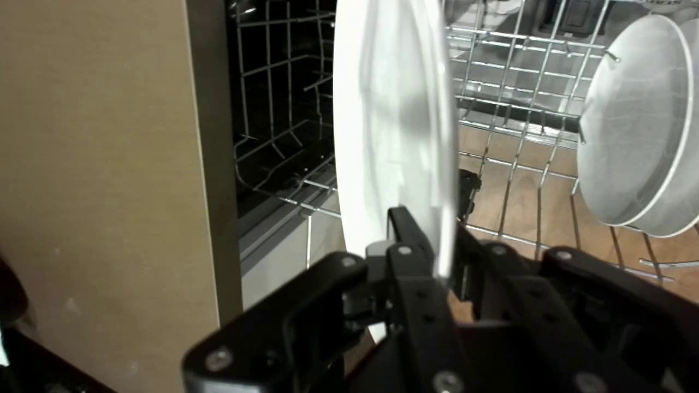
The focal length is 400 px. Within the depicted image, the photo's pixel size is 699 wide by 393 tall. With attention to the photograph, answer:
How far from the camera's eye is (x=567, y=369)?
0.241 ft

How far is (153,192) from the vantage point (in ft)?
1.24

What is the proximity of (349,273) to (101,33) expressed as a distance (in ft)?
1.06

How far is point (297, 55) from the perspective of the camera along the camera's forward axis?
59.0 centimetres

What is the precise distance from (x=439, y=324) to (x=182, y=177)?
318mm

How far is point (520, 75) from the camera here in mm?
514

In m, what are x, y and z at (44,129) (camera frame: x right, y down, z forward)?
(-0.314, -0.070, 0.408)

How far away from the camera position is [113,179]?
0.40 metres

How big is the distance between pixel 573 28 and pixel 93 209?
22.39 inches

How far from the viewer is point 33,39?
357mm

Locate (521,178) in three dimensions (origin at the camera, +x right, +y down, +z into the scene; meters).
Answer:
(0.235, -0.027, 0.557)

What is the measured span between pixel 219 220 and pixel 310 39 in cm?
34.2

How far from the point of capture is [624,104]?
0.38 metres

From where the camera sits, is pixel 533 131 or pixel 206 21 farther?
pixel 533 131

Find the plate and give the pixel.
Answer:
(390, 136)

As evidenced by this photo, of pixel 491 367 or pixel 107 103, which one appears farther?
pixel 107 103

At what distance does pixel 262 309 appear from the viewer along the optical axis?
99mm

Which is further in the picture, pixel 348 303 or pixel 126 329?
pixel 126 329
